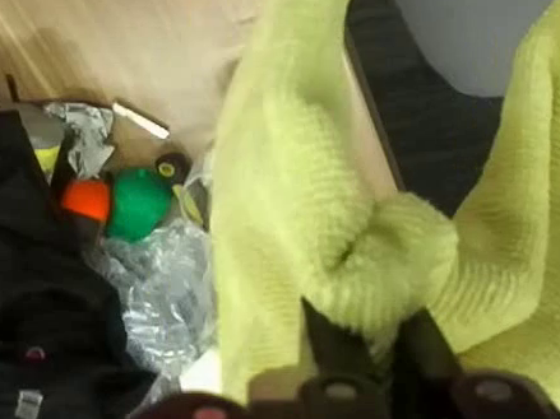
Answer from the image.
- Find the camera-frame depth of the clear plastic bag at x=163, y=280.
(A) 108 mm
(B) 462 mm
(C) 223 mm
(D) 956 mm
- D
